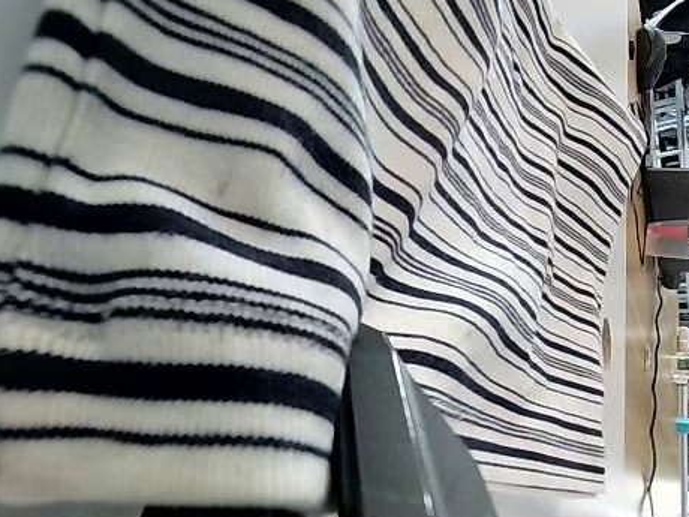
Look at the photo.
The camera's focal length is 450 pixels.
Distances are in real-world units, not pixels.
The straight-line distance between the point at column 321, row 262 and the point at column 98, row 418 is 4 cm.
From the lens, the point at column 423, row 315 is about 13 cm away.
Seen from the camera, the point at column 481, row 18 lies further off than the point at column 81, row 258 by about 8 cm.
